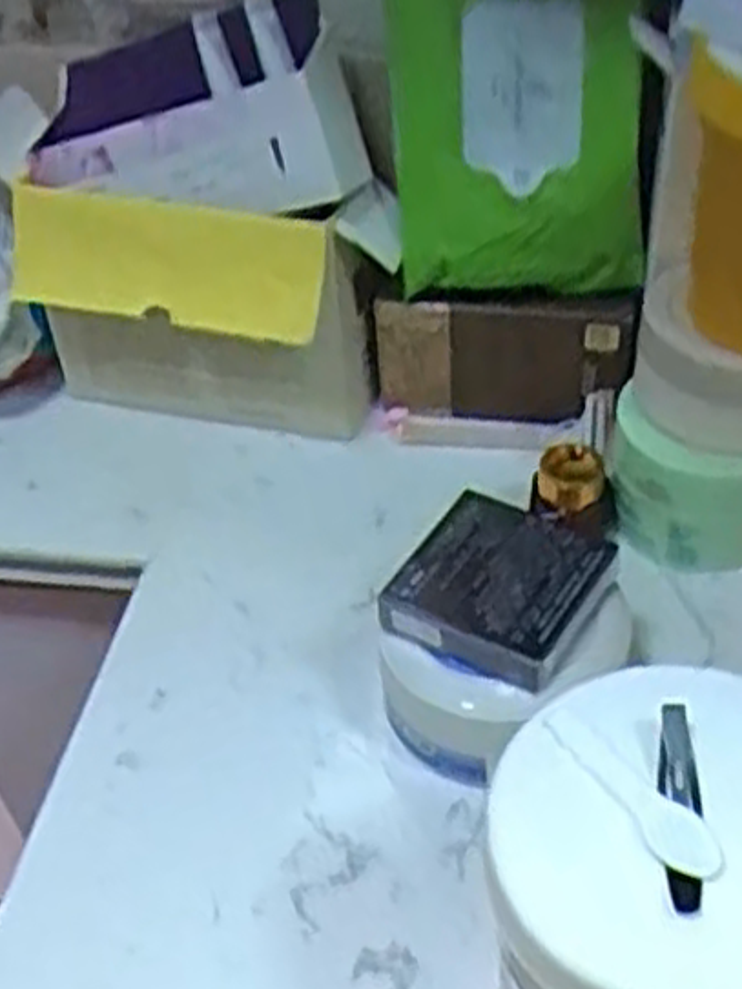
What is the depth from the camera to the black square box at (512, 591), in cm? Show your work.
Edges: (411, 552), (586, 626)
Physical span parallel to the image plane ≈ 7.5 cm
Span in pixels = √((586 − 411)² + (626 − 552)²) = 190 px
Focal length ≈ 1270 px
Depth = focal length × physical span / span in pixels = 1270 × 7.5 / 190 = 50.1 cm
